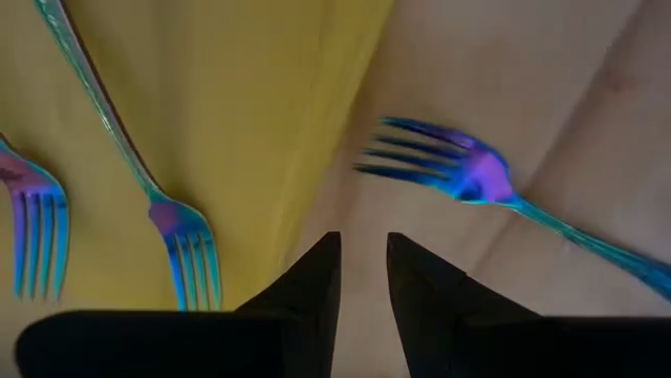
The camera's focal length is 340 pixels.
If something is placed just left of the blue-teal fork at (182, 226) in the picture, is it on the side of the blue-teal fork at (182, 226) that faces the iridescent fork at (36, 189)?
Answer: Yes
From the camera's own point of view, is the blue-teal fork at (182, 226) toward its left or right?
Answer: Left
